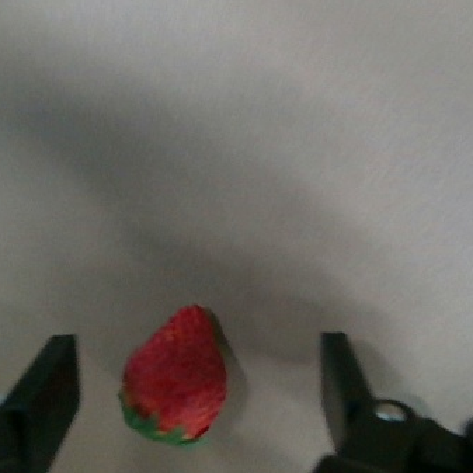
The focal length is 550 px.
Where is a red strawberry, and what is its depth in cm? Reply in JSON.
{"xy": [173, 378], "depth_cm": 15.0}
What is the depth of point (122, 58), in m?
0.183
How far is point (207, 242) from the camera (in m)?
0.173
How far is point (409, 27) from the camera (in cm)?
16.2
